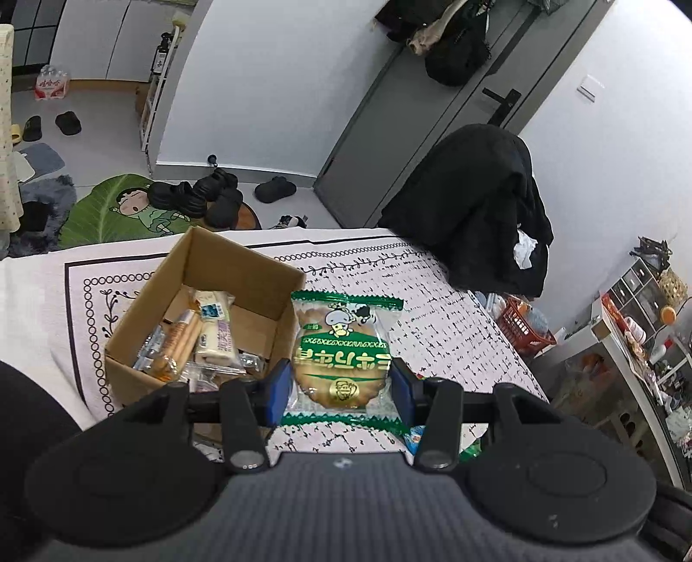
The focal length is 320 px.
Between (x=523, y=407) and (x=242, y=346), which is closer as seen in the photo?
(x=523, y=407)

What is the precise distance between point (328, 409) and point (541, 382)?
45.77 inches

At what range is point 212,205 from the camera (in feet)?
3.902

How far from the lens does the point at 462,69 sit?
1.006 metres

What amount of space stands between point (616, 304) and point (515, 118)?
0.764 metres

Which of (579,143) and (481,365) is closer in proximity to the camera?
(481,365)

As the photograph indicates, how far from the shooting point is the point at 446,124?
1185mm

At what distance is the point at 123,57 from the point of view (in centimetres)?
136.9

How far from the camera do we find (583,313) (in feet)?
2.873

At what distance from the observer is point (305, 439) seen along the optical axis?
1.091ft

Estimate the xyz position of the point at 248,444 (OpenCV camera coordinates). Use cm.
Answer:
(-2.1, 3.6, 6.5)

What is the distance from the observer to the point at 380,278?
0.619 meters

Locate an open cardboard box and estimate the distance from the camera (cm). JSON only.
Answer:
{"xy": [242, 268], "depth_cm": 37.8}

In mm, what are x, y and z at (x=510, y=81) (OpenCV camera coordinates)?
(667, -817, 939)

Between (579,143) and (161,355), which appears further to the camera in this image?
(579,143)

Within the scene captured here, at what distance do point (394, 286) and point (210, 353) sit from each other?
401 millimetres

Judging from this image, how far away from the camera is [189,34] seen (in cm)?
84.0

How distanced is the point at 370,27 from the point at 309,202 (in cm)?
97.3

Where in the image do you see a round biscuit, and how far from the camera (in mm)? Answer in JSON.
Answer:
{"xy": [343, 363], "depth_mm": 139}
